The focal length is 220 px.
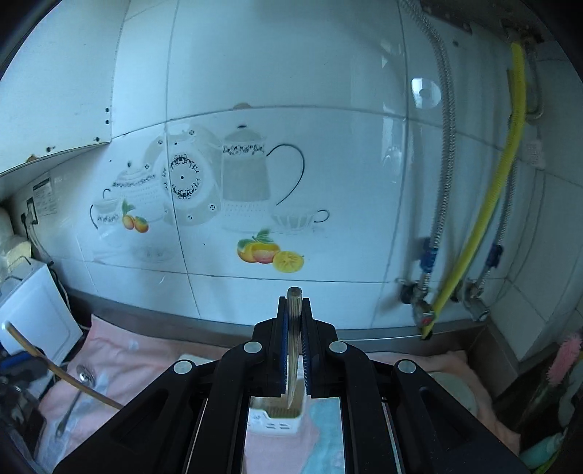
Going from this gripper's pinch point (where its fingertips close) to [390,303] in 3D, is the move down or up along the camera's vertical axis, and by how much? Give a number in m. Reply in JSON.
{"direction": "down", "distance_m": 0.062}

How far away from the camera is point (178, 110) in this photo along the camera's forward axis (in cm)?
24.0

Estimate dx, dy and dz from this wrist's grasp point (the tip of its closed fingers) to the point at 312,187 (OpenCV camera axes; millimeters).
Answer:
(27, -114, 154)

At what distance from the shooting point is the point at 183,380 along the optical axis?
0.055 m

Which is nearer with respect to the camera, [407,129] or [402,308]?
[407,129]

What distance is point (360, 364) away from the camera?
7.0 cm

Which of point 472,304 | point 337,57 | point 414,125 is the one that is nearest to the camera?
point 337,57

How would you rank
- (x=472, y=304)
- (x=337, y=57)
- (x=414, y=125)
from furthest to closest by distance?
(x=472, y=304) > (x=414, y=125) > (x=337, y=57)

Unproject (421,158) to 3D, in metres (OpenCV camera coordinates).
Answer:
(0.177, -0.121, 0.250)

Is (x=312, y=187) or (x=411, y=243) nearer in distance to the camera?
(x=312, y=187)

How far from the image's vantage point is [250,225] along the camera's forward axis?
0.312 meters

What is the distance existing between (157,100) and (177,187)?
0.474 ft

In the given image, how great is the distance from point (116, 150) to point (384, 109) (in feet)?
1.350

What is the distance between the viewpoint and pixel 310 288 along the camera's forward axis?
355 mm

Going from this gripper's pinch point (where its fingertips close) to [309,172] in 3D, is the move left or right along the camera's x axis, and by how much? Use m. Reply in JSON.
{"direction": "right", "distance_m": 0.023}

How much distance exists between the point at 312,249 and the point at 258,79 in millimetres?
248

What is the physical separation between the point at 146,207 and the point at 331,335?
349mm

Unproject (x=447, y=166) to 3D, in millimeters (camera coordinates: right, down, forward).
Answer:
(190, -99, 209)

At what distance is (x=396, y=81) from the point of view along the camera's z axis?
20.6 centimetres

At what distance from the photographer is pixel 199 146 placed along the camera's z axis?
0.866 ft

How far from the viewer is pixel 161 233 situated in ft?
1.078

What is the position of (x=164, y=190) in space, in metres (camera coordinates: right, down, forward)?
(-0.192, -0.088, 0.295)

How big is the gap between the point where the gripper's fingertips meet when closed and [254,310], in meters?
0.275

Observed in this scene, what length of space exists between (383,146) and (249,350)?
0.909ft

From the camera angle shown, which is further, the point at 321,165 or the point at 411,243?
the point at 411,243

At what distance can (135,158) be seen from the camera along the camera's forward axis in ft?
0.889

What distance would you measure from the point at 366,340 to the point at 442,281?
177 millimetres
